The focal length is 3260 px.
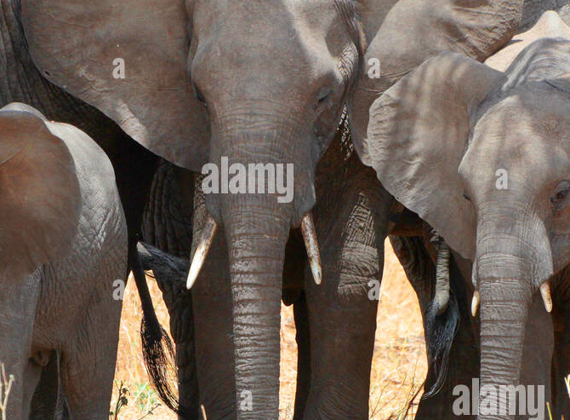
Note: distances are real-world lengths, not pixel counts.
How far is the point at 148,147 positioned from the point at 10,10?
974 mm

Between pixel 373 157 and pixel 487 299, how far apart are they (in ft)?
4.93

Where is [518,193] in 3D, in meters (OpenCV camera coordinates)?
(0.72, -0.05, 10.08)

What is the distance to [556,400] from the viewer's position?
1178cm

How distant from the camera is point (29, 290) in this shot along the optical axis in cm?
1054

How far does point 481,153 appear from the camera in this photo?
33.9 feet

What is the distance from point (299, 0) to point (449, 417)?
107 inches

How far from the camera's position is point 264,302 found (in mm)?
10858

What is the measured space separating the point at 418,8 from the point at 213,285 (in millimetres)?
1311

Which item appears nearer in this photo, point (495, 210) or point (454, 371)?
point (495, 210)

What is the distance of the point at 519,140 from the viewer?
10.2 metres

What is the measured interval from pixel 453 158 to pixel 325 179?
130 cm

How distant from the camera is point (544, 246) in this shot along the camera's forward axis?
1013 centimetres

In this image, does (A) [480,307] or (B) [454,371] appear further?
(B) [454,371]

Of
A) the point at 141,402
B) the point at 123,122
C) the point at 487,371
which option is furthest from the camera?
the point at 141,402

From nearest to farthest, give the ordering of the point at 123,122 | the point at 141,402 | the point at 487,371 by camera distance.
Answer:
the point at 487,371 < the point at 123,122 < the point at 141,402

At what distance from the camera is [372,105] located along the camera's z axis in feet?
38.1

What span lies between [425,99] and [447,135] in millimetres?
192

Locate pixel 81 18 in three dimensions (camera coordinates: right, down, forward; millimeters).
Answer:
(-773, -726, 12346)

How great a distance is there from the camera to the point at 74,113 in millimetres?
12969

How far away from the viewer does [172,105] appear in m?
12.1

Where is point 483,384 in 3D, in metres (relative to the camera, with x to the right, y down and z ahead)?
(0.61, 0.54, 10.00)

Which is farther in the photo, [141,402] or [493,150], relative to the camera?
[141,402]
